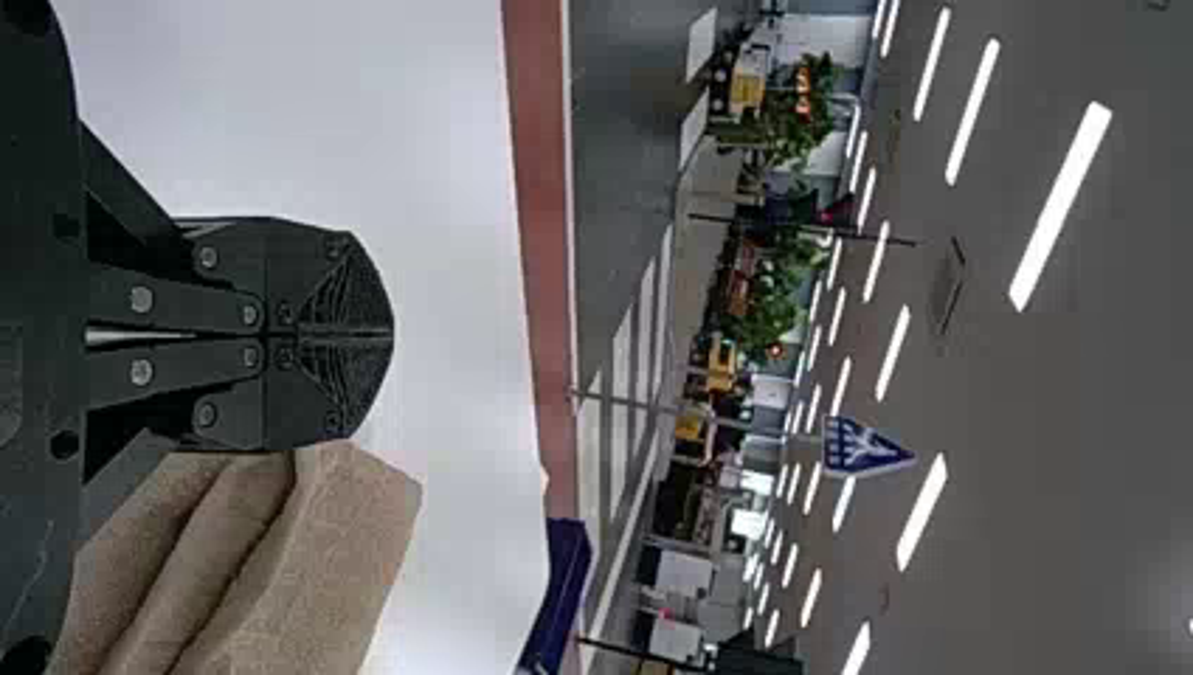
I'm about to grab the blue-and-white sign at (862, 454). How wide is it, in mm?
460 mm.
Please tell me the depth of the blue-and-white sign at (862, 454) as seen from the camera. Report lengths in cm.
327.2 cm.
